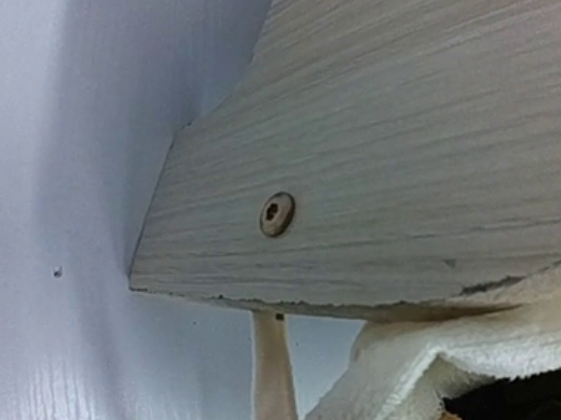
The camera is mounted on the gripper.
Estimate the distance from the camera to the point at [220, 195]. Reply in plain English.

0.164 m or so.

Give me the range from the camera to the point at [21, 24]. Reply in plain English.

It's about 0.182 m away.

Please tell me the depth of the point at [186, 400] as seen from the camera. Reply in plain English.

0.211 m or so.

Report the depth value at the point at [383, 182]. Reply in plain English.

The depth is 0.106 m.

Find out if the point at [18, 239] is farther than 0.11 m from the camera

Yes

